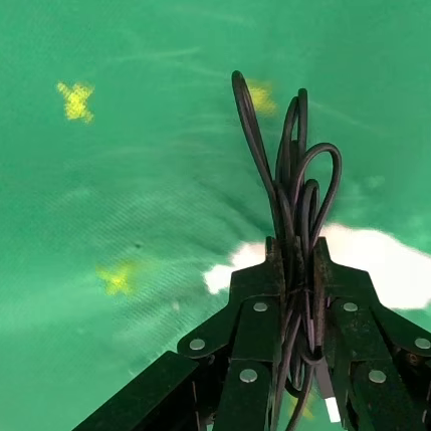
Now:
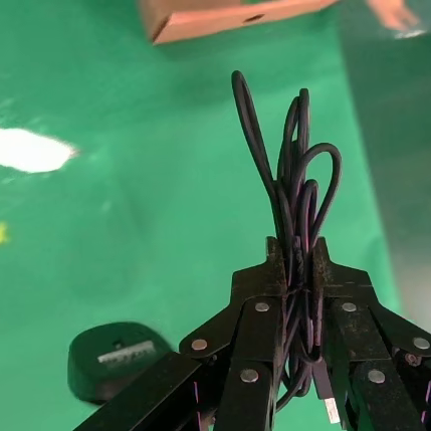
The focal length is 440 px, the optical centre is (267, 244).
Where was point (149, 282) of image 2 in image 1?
out of view
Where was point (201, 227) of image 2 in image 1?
out of view
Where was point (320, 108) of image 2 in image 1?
out of view
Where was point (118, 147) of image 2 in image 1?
out of view
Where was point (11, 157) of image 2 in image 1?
hidden
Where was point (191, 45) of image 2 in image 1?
out of view
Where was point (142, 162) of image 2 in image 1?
out of view
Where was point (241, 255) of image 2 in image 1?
out of view
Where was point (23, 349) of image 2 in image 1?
out of view
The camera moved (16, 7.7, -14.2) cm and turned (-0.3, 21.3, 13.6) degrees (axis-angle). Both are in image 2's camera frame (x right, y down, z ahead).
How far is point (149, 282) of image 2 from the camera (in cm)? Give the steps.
Same point in image 1: out of view, so can't triangulate
Depth by eye ≈ 37.2 cm
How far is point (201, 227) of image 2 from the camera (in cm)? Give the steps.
Same point in image 1: out of view, so can't triangulate
Depth by eye ≈ 38.9 cm
